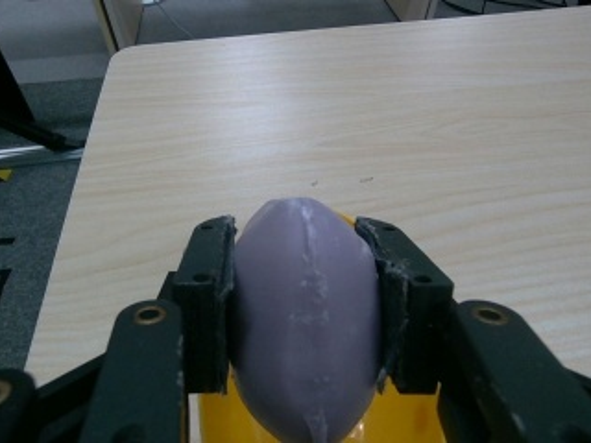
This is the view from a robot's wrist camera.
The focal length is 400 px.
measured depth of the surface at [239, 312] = 0.081 meters.
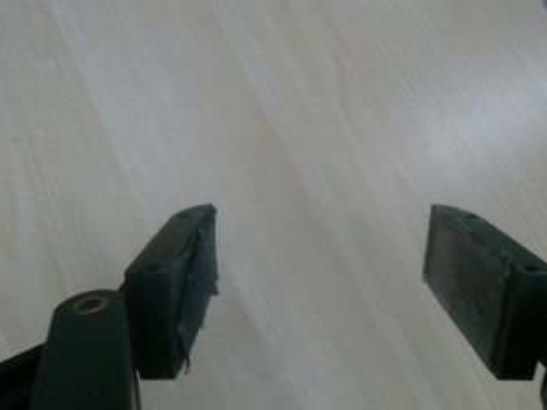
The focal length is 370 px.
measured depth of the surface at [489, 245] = 0.076 meters.
